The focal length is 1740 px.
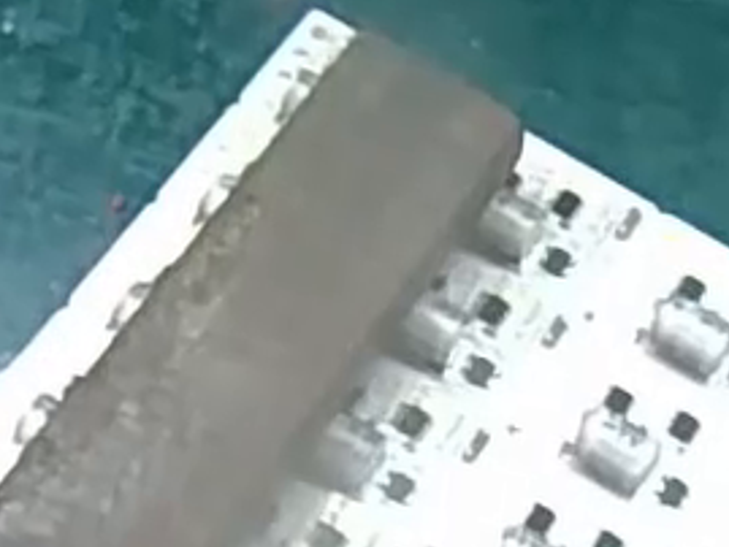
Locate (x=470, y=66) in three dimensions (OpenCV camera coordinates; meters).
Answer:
(0.020, -0.040, 0.335)

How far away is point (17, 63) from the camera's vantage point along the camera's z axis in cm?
34.4

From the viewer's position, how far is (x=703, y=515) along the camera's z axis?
300 millimetres

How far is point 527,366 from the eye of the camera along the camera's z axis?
0.313 m

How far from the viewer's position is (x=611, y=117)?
0.332m

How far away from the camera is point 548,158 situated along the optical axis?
329 mm

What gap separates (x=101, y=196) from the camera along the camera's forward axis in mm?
331

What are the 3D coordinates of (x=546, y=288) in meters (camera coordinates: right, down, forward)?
(0.033, 0.003, 0.319)

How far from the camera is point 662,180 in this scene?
326 millimetres

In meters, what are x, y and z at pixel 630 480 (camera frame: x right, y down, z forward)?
(0.045, 0.035, 0.297)

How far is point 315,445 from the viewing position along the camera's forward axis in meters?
0.295

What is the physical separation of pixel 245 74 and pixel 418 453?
85 mm

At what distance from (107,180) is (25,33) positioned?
1.45 inches

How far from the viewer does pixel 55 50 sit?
34.4 cm

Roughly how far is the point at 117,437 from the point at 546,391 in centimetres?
7.7

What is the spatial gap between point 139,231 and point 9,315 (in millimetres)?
28
